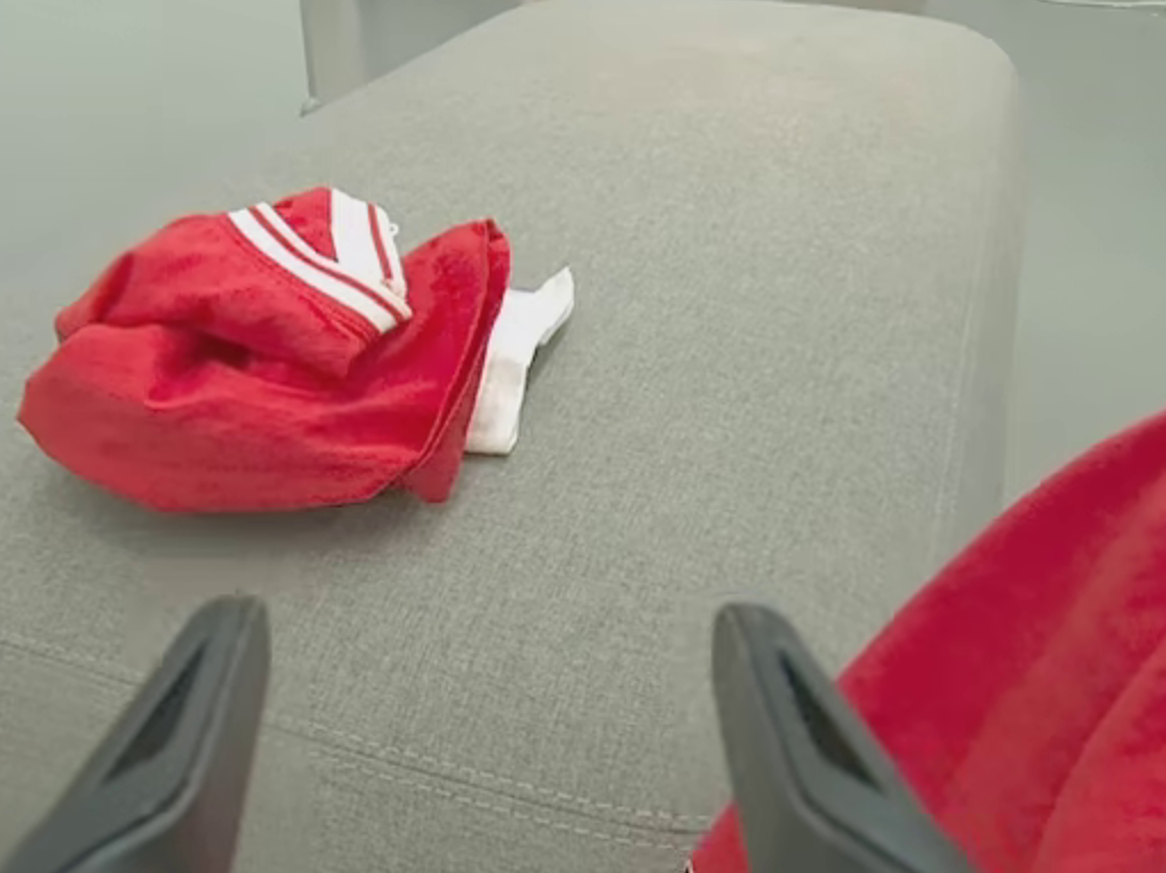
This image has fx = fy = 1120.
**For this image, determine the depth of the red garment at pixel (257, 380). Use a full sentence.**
Measured from the camera, the red garment at pixel (257, 380) is 37.2 centimetres away.

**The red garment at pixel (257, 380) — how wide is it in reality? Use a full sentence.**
Edge to edge, the red garment at pixel (257, 380) spans 14.7 centimetres.

